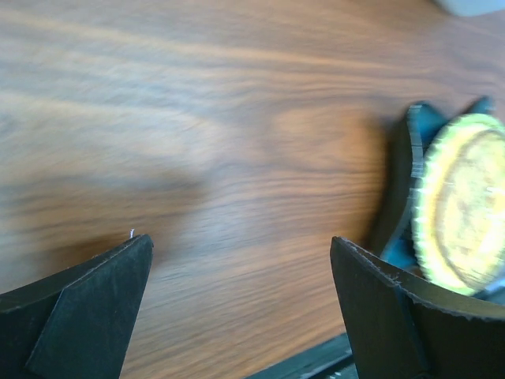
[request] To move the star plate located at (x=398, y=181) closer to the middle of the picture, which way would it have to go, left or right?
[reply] Left.
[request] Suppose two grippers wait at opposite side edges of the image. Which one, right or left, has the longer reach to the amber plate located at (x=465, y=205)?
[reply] Left.
